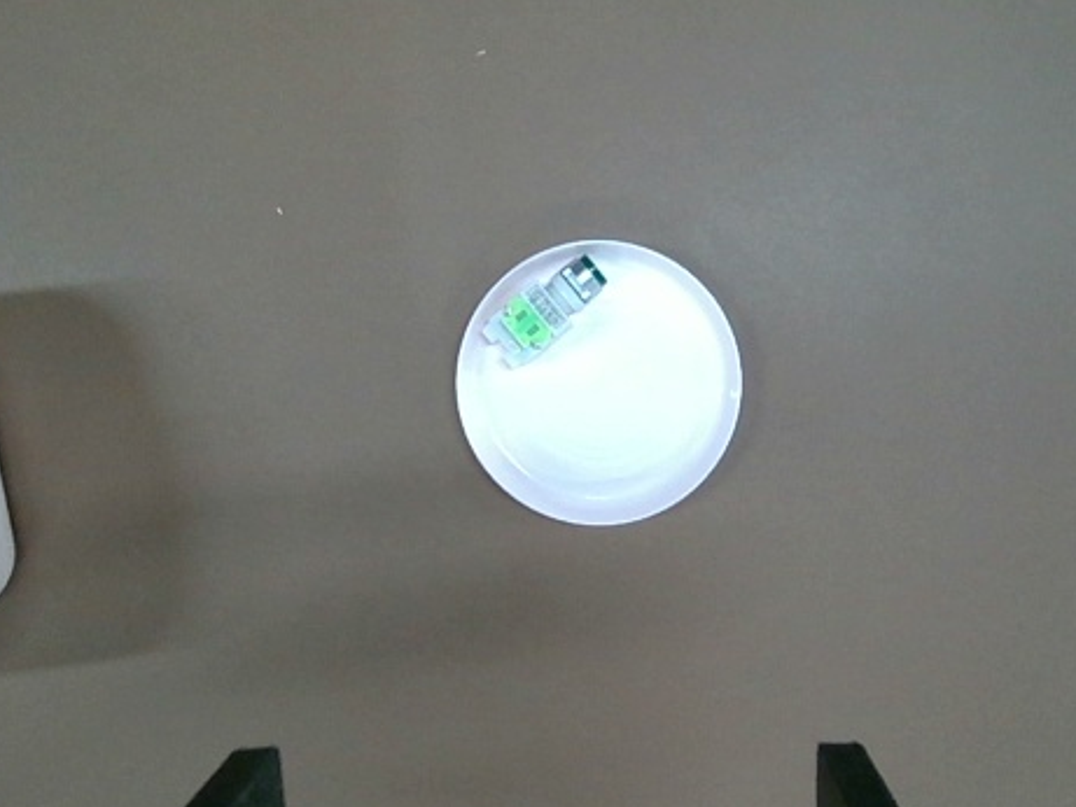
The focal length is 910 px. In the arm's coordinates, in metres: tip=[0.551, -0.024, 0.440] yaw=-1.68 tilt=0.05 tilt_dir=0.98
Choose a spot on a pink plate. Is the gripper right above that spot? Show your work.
Pink plate: pixel (617, 439)
Spot straight below the gripper: (615, 457)
Gap right in the image ≈ 0.002 m
Gap up in the image ≈ 0.012 m
Image right, in the arm's axes = (cos(yaw), sin(yaw)) = (cos(-1.68), sin(-1.68)) = (-0.109, -0.994)
Image up, in the arm's axes = (-sin(yaw), cos(yaw)) = (0.994, -0.109)
Move = gap right × image right + gap up × image up = 0.002 × (-0.109, -0.994) + 0.012 × (0.994, -0.109) = (0.012, -0.003) m
New position = tip + move = (0.551, -0.024) + (0.012, -0.003) = (0.563, -0.027) m
Length of the move = √(0.012² + (-0.003)²) = 0.012 m
Lined up (within 0.02 m)? 0.012 < 0.02, so yes
